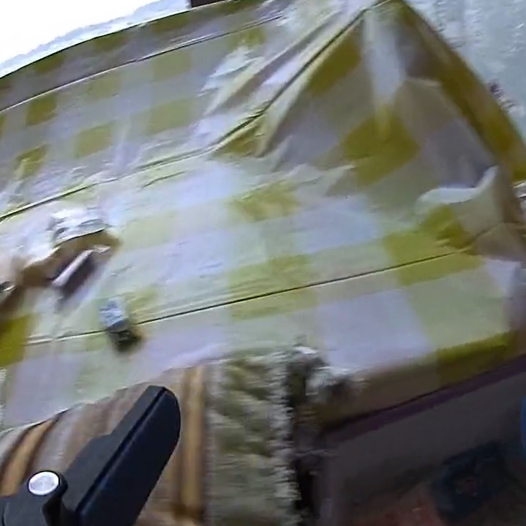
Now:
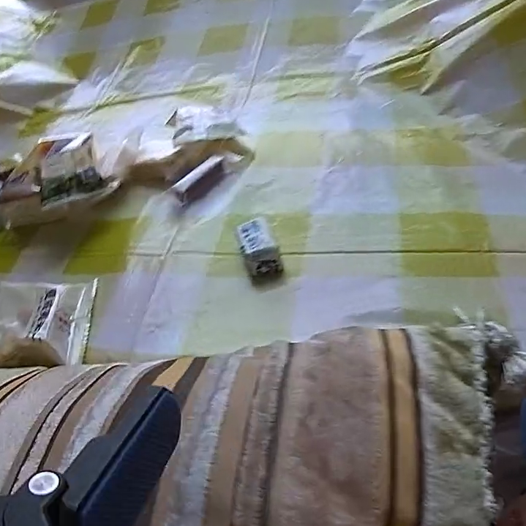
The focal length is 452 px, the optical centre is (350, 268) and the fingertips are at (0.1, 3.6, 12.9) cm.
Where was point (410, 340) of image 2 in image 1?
[208, 371]
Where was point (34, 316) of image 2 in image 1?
out of view
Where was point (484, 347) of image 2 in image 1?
[287, 368]
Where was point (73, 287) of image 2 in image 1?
out of view
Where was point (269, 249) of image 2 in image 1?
[122, 322]
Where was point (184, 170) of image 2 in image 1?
[62, 267]
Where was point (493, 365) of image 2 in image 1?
[298, 382]
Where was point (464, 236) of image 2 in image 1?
[287, 277]
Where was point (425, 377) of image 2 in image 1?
[214, 396]
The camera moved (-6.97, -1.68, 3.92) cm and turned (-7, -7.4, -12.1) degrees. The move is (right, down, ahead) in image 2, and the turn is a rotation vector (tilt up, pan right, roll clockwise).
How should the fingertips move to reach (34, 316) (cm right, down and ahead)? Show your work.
In image 1: out of view, so can't triangulate
Depth ≈ 21.6 cm
Right of the camera ≈ -18.5 cm
Down from the camera ≈ 2.8 cm
From the fingertips = (right, down, depth) - fingertips = (-18.5, 2.8, 21.6) - (0.1, 3.6, 12.9) = (-18.6, -0.8, 8.7) cm
Between the fingers? no
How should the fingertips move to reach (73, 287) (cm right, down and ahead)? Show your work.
In image 1: out of view, so can't triangulate
Depth ≈ 24.3 cm
Right of the camera ≈ -17.2 cm
Down from the camera ≈ 1.2 cm
From the fingertips = (right, down, depth) - fingertips = (-17.2, 1.2, 24.3) - (0.1, 3.6, 12.9) = (-17.3, -2.4, 11.4) cm
Between the fingers? no
